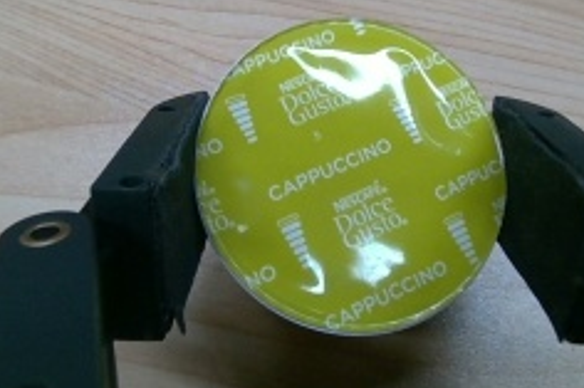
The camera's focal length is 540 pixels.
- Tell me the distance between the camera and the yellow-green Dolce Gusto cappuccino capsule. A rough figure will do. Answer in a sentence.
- The photo places the yellow-green Dolce Gusto cappuccino capsule at a depth of 3 inches.
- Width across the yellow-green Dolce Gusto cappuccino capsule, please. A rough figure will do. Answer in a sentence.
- Edge to edge, the yellow-green Dolce Gusto cappuccino capsule spans 2 inches.
